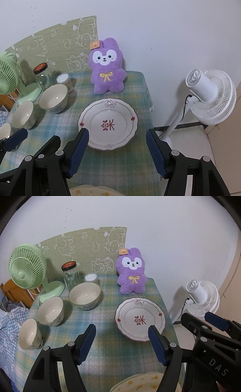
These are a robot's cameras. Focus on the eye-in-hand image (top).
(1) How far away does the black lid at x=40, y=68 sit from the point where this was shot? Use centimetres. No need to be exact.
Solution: about 37 cm
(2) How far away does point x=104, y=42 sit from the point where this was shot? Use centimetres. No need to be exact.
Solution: about 41 cm
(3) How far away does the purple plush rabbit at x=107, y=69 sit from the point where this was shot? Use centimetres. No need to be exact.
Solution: about 39 cm
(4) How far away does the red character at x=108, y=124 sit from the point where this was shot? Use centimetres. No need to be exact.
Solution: about 34 cm
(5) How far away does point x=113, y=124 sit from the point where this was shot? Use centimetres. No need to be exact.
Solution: about 34 cm
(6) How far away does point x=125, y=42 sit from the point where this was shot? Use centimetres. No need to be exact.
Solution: about 44 cm
